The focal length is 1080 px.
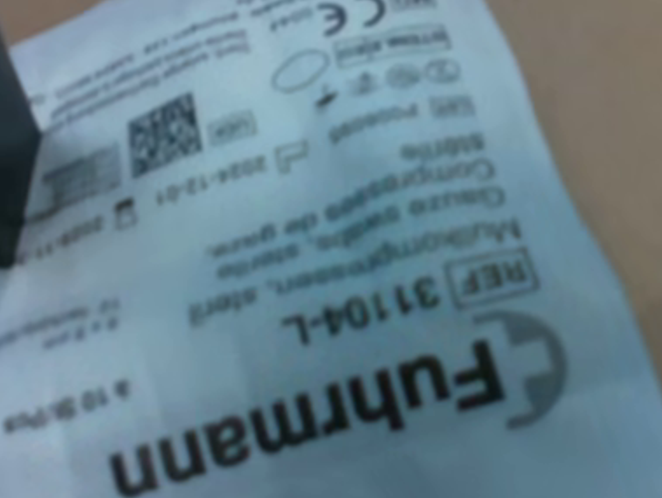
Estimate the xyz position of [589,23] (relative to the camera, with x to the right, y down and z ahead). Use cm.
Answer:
(4.0, -3.5, 16.6)

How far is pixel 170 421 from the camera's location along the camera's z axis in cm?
10.8

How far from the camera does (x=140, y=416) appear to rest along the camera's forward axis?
0.357 feet

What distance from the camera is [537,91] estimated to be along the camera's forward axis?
158 millimetres

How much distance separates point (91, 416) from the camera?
0.362ft

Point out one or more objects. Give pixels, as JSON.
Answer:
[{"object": "cotton packet", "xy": [275, 350]}]

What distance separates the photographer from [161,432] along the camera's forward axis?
108 millimetres

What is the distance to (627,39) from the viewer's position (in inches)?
6.44

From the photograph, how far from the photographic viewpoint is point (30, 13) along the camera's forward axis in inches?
6.72

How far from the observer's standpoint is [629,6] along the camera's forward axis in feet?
0.552

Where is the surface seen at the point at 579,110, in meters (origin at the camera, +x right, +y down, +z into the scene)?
(0.036, -0.020, 0.155)
